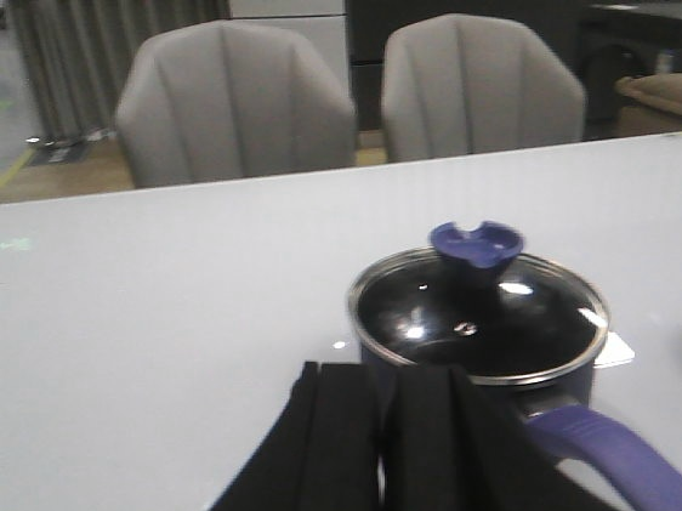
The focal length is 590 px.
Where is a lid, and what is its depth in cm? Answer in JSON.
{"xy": [524, 328], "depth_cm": 36.5}
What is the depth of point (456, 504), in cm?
8.1
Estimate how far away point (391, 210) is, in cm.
76.9
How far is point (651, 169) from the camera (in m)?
0.886
